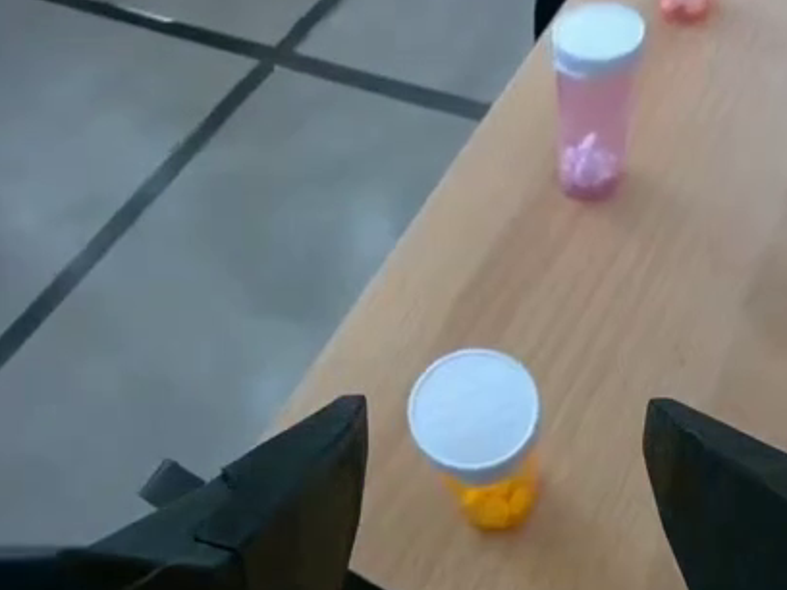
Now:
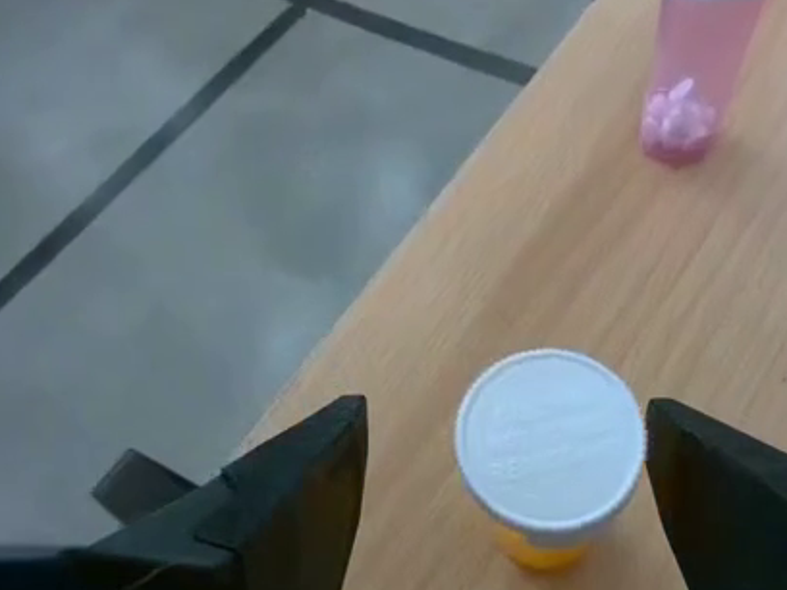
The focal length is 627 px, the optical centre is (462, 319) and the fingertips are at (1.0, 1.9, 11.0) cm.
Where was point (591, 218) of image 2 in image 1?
[524, 249]
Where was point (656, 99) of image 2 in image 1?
[568, 150]
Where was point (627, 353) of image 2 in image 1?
[556, 357]
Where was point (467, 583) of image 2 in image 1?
[439, 548]
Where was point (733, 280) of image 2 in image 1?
[638, 289]
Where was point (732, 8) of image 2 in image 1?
[609, 82]
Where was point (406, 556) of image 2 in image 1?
[390, 528]
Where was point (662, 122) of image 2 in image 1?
[575, 168]
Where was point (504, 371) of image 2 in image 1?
[442, 367]
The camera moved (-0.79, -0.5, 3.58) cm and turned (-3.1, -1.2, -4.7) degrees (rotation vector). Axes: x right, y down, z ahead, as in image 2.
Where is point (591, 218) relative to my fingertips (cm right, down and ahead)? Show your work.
In image 1: (524, 249)
Lens distortion: small
With the camera's turn undone = (524, 249) rotated by (3.1, 1.2, 4.7) degrees = (545, 220)
Shift in x = 545 - 591 = -46 px
Pixels from centre = 545 - 462 = 83 px
Depth = (focal length × move right - pixels from centre × move ahead) / shift = (627 × (-0.79) - 83 × 3.58) / (-46) = (-495.33 - 297.14) / (-46) = -792.47 / (-46) = 17.2 cm
Right of the camera = (x - centre x) × depth / focal length = (591 - 462) × 17.2 / 627 = 3.5 cm
Down from the camera = (y - centre y) × depth / focal length = (218 - 319) × 17.2 / 627 = -2.8 cm
Offset = (right, down, depth) - fingertips = (3.5, -2.8, 17.2) - (1.0, 1.9, 11.0) = (2.5, -4.7, 6.2) cm
Is that point where the fingertips would close? no
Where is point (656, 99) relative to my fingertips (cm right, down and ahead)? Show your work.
In image 1: (568, 150)
Lens distortion: small
With the camera's turn undone = (568, 150) rotated by (3.1, 1.2, 4.7) degrees = (599, 122)
Shift in x = 599 - 656 = -57 px
Pixels from centre = 599 - 462 = 137 px
Depth = (focal length × move right - pixels from centre × move ahead) / shift = (627 × (-0.79) - 137 × 3.58) / (-57) = (-495.33 - 490.46) / (-57) = -985.79 / (-57) = 17.3 cm
Right of the camera = (x - centre x) × depth / focal length = (656 - 462) × 17.3 / 627 = 5.4 cm
Down from the camera = (y - centre y) × depth / focal length = (99 - 319) × 17.3 / 627 = -6.1 cm
Offset = (right, down, depth) - fingertips = (5.4, -6.1, 17.3) - (1.0, 1.9, 11.0) = (4.4, -8.0, 6.3) cm
Is that point where the fingertips would close? no
